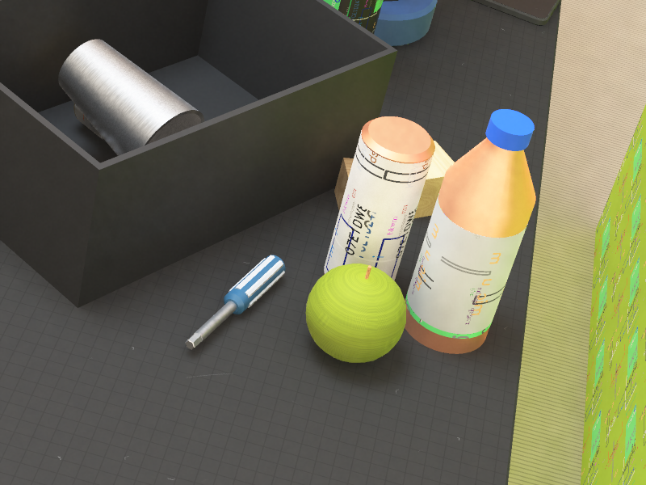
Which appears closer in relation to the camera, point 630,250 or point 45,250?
point 45,250

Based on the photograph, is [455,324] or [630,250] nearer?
[455,324]

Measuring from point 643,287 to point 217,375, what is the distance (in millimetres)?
1253

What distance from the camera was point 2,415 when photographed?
102.8cm

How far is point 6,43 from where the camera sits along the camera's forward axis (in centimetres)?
121.3

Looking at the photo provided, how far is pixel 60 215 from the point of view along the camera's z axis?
1097 mm

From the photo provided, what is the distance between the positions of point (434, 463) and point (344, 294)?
12.8cm

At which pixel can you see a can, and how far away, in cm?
(381, 195), 112.9 cm

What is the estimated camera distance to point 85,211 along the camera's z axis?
1.075 metres

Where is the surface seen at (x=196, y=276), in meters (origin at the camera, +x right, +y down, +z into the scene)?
(-0.092, 0.025, 1.175)

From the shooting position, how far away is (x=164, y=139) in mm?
1091

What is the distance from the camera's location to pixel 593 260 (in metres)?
2.734

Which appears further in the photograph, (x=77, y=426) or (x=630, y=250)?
(x=630, y=250)

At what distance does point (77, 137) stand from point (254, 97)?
171 millimetres

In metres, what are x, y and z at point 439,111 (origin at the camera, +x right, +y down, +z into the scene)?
(0.102, -0.115, 1.419)

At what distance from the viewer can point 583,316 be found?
102.72 inches

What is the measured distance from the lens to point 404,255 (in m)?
1.247

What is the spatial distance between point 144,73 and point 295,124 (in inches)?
4.57

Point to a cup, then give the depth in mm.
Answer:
(123, 98), 1155 mm
